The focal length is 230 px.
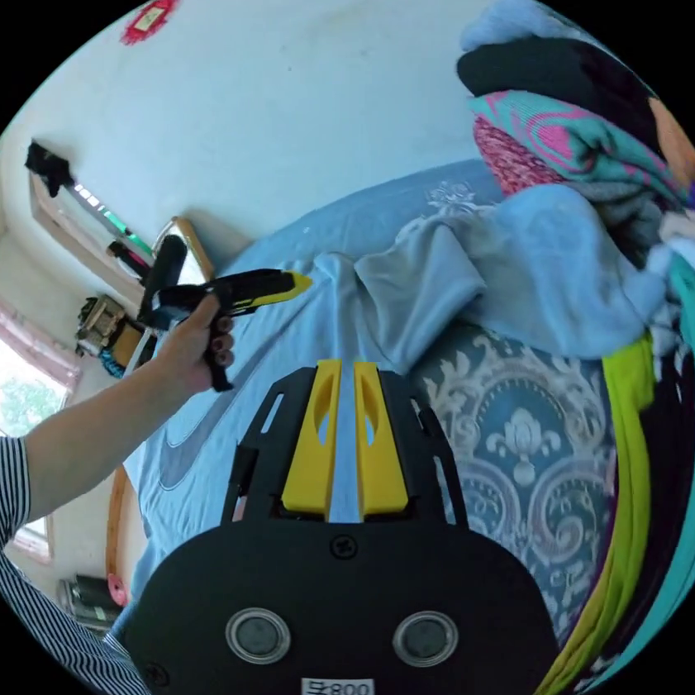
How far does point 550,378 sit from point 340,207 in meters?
0.758

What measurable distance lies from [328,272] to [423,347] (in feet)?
0.944

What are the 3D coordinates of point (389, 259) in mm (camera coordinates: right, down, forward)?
(78, -164, 412)

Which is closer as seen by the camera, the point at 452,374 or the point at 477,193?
the point at 452,374

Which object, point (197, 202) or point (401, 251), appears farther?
point (197, 202)

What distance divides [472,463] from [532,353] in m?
0.147

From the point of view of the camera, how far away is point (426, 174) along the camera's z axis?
588 millimetres

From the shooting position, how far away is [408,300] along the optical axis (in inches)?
14.14

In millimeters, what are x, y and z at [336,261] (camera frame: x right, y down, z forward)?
(-21, -172, 445)

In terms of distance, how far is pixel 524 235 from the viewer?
0.238 metres

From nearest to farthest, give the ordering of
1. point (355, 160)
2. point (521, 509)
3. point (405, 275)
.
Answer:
point (521, 509) < point (405, 275) < point (355, 160)

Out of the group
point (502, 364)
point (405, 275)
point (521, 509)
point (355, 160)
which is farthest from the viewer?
point (355, 160)

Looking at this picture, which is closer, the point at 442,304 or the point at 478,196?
the point at 442,304

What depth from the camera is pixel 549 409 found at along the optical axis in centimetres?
18.0

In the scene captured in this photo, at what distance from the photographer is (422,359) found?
0.290 metres

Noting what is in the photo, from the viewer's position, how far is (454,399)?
24.4cm

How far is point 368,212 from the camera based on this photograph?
1.951ft

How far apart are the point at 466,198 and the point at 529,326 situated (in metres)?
0.380

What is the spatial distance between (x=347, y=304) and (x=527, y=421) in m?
0.316

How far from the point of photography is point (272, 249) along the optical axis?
2.671 feet

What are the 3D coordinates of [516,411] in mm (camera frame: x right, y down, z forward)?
(180, 64, 198)

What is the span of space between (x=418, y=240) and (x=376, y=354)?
0.213 m

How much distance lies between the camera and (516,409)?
0.656ft
